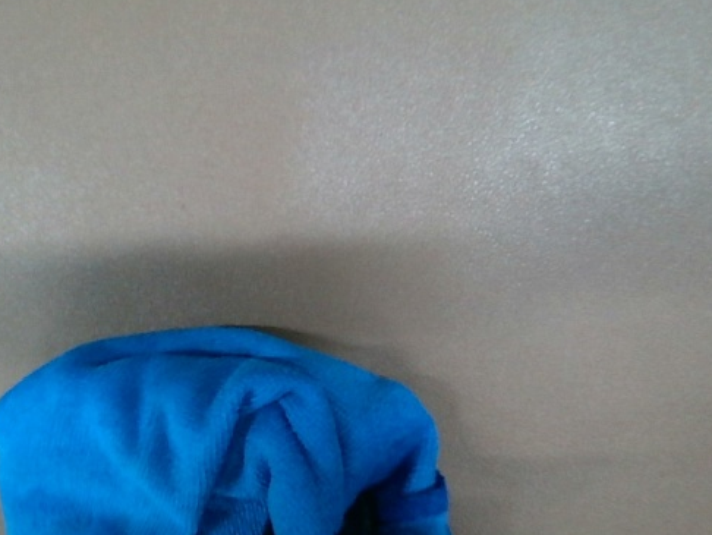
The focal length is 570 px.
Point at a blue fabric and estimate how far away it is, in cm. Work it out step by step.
Pixel: (153, 450)
Edges: (6, 530), (436, 469)
Size in pixels = √((436 - 6)² + (530 - 469)²) = 434 px
Actual size ≈ 10.4 cm
Depth = focal length · actual size / size in pixels = 570 · 10.4 / 434 = 13.7 cm
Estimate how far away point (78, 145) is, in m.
0.141
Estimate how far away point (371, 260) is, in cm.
14.5
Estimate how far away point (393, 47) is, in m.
0.136
